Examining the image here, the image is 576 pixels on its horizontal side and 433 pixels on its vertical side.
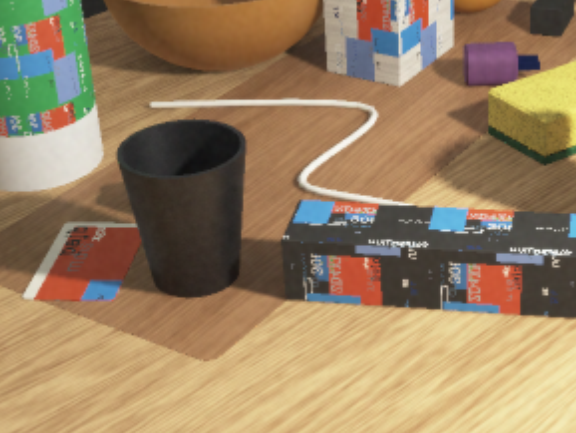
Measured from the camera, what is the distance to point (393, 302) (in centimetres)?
74.1

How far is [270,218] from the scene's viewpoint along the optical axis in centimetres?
83.8

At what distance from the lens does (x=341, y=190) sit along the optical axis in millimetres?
863

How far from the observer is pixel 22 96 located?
858 mm

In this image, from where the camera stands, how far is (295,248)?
73.8 centimetres

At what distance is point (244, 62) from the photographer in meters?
1.016

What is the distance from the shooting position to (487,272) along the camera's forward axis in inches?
28.27

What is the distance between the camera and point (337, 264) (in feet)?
2.418
